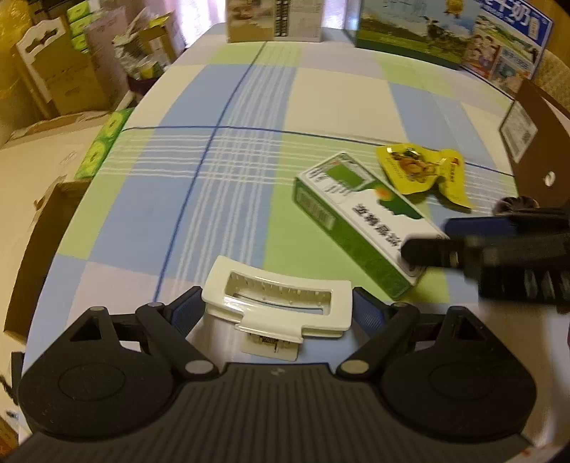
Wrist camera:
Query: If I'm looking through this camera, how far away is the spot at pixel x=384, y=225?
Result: 172 mm.
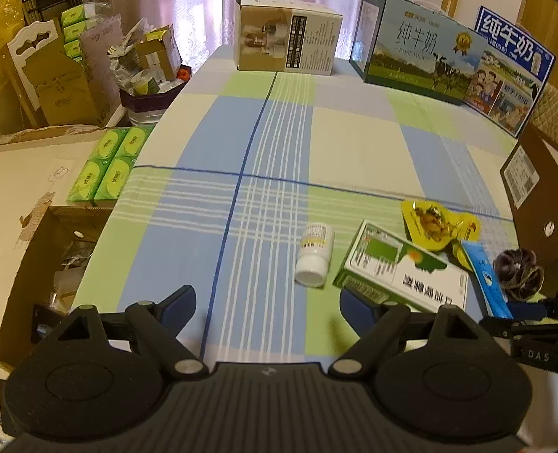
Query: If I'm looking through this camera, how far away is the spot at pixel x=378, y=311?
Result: 102 mm.
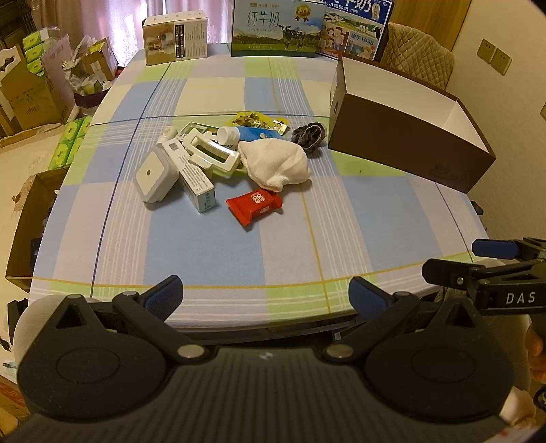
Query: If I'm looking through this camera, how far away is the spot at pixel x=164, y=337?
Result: 65 mm.
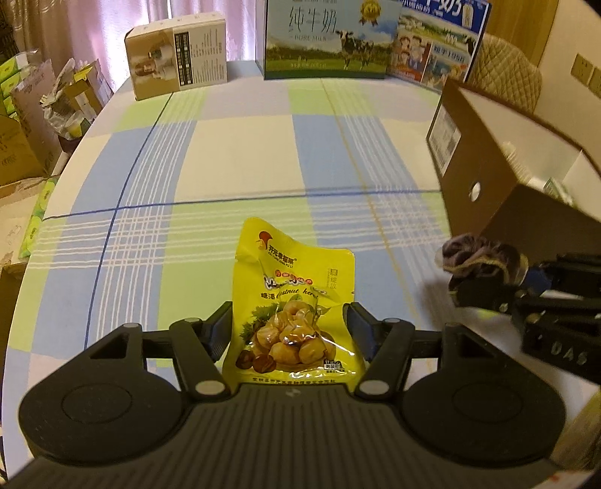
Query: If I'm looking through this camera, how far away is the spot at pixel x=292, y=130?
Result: 378 mm.
